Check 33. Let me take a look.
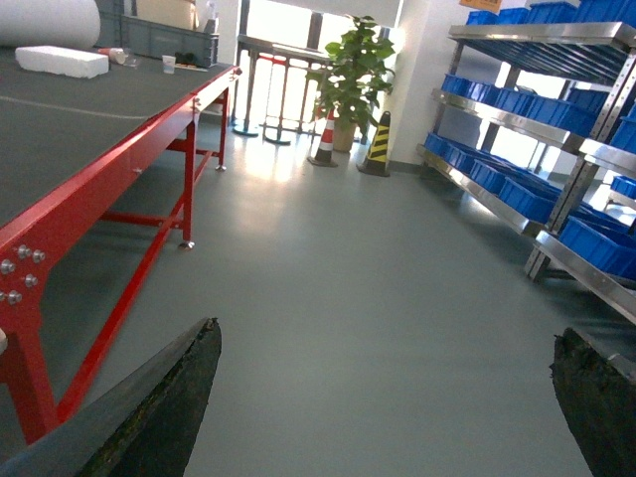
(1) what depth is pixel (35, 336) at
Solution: Around 58.0 cm
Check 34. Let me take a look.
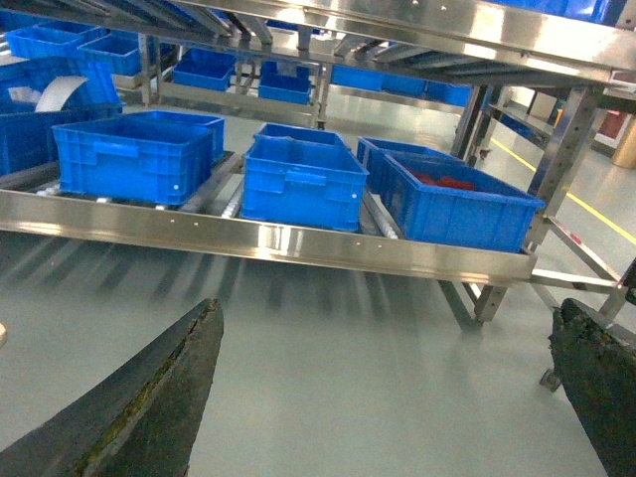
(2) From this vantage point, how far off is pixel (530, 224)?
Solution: Around 112.2 cm
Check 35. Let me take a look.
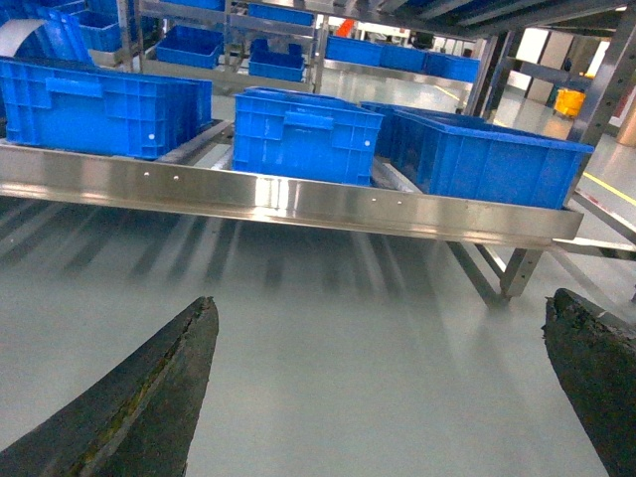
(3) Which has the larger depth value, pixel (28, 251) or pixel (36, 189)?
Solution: Pixel (28, 251)
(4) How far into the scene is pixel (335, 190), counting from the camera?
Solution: Around 84.3 cm
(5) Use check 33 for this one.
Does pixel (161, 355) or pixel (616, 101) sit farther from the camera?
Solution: Pixel (616, 101)
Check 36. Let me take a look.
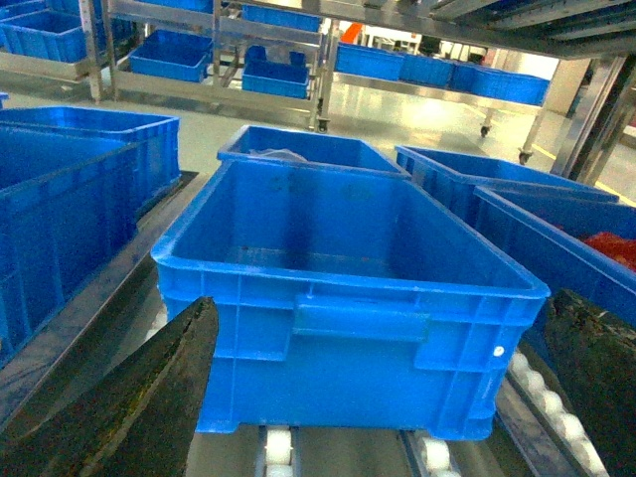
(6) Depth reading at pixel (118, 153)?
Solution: Around 60.0 cm
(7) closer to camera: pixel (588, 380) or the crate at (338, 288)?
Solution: Pixel (588, 380)
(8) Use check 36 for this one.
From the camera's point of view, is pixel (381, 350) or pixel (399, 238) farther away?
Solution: Pixel (399, 238)
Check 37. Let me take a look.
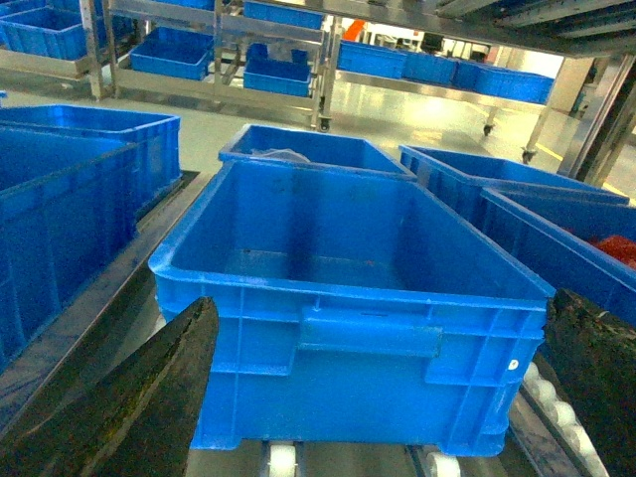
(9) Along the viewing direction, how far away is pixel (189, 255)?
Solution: Around 34.5 cm
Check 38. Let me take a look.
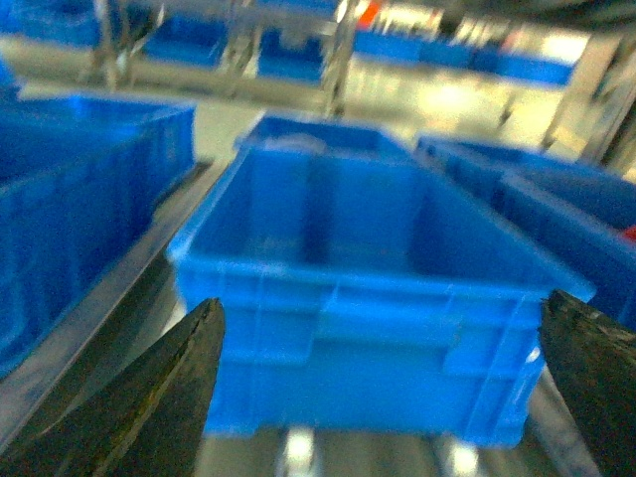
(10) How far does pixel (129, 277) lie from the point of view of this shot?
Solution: Around 50.8 cm
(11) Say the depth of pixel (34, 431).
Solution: Around 31.6 cm
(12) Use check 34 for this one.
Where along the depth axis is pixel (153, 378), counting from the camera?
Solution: Around 7.2 cm
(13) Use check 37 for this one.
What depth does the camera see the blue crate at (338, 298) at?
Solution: Around 27.2 cm
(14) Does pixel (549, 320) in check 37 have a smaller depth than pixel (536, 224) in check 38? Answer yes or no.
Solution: Yes
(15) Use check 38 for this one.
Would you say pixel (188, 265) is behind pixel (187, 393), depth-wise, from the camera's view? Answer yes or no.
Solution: Yes
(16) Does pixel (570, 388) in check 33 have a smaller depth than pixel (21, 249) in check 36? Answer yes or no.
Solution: Yes
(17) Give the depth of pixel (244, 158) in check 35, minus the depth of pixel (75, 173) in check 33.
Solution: 11.9 cm
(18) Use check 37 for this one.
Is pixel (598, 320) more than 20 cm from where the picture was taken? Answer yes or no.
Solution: No
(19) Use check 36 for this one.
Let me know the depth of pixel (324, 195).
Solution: Around 69.5 cm
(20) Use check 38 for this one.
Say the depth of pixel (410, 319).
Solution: Around 27.4 cm
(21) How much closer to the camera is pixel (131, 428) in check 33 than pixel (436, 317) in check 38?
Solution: 21.6 cm
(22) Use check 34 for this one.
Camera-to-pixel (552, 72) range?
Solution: Around 83.4 cm
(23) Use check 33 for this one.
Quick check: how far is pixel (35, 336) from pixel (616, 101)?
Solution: Around 267.8 cm
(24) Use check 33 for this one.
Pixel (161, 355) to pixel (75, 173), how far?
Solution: Around 82.4 cm
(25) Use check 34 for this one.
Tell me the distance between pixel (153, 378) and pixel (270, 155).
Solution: Around 139.1 cm
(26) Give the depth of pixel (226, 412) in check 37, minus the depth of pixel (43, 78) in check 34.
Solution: -106.3 cm
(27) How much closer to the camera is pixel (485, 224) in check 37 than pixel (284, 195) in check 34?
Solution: 33.4 cm
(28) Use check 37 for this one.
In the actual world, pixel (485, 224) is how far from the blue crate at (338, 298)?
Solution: Around 53.8 cm
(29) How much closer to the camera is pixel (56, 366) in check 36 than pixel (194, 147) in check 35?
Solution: 61.6 cm
